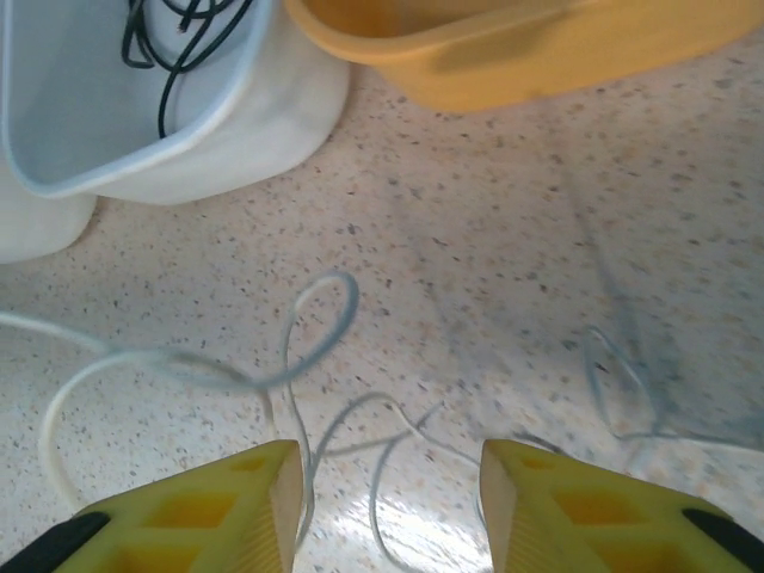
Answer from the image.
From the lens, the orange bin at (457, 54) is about 4.8 inches away.
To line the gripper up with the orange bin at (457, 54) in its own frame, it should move 0.7 inches right and 2.9 inches up.
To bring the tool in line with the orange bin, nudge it right.
